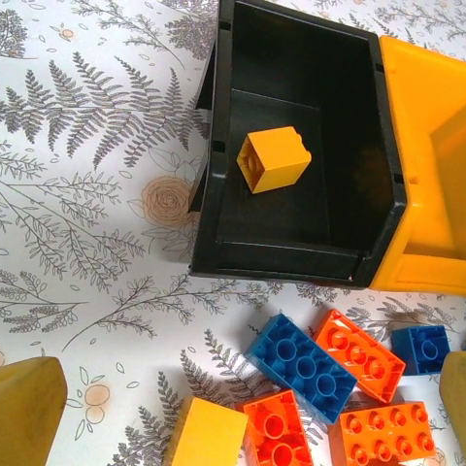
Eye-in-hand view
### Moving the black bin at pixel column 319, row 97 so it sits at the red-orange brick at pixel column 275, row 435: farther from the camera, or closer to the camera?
closer

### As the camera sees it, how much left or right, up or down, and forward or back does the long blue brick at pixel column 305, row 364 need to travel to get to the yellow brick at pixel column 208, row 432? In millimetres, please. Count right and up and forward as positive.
[-56, -20, -42]

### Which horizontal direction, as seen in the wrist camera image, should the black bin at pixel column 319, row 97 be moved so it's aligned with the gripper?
left

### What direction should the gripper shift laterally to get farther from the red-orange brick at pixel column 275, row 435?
left

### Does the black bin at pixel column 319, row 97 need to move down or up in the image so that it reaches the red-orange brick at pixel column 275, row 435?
down

